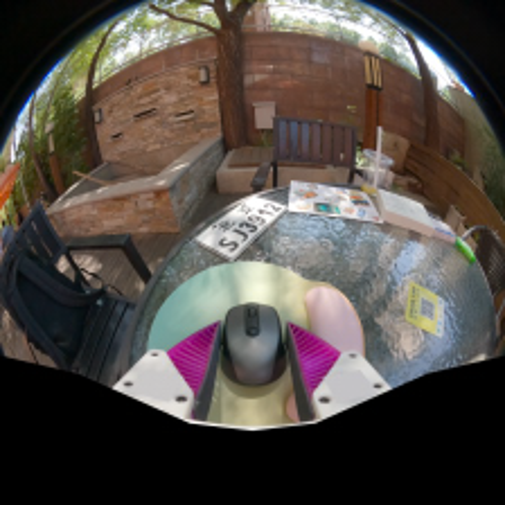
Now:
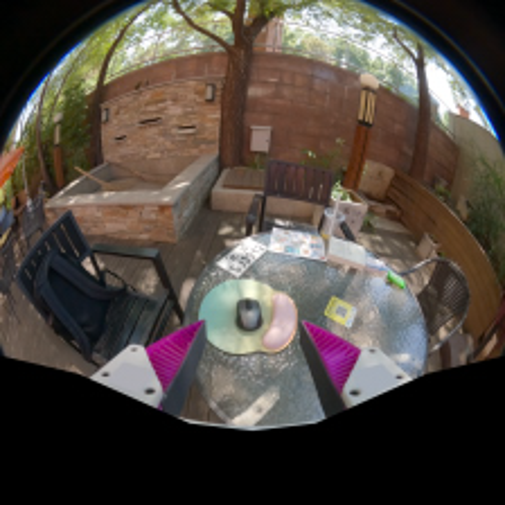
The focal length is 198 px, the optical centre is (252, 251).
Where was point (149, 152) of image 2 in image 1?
[148, 144]
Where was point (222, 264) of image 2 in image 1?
[204, 239]
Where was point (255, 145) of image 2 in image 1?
[260, 122]
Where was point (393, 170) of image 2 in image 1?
[408, 140]
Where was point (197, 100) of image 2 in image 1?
[191, 84]
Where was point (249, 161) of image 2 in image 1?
[256, 140]
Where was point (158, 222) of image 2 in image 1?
[156, 210]
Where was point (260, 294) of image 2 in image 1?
[278, 291]
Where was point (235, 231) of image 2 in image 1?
hidden
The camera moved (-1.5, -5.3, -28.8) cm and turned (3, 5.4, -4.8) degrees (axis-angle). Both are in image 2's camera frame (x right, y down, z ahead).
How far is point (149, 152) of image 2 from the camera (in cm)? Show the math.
Same point in image 1: (148, 144)
Lens distortion: too large to triangulate
Depth by eye ~ 284.8 cm
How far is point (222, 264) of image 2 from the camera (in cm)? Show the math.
Same point in image 1: (204, 239)
Lens distortion: small
Without the rotation = (204, 239) rotated by (-3, -5.4, 4.8) degrees = (185, 244)
Shift in x = 185 - 222 = -37 px
Pixels from centre = 185 - 252 = -67 px
Depth = (focal length * move right - pixels from centre * move ahead) / shift = (198 * (-1.5) - (-67) * (-28.8)) / (-37) = (-297 - 1929.6) / (-37) = -2226.6 / (-37) = 60.2 cm
